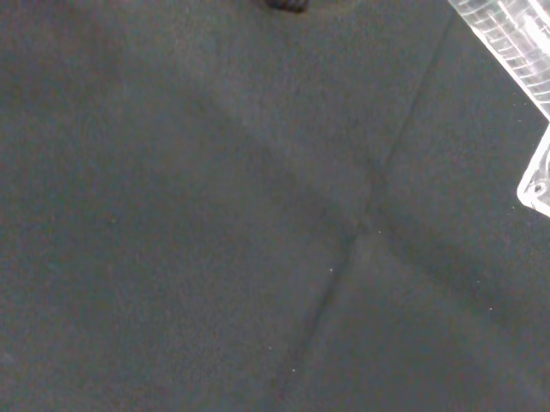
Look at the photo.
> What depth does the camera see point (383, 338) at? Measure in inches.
12.2 in
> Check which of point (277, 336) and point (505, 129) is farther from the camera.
point (505, 129)
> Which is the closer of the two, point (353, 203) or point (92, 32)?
point (92, 32)
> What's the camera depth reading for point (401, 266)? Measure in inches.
12.8 in
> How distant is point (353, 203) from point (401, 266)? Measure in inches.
2.0 in
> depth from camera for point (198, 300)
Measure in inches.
10.0 in
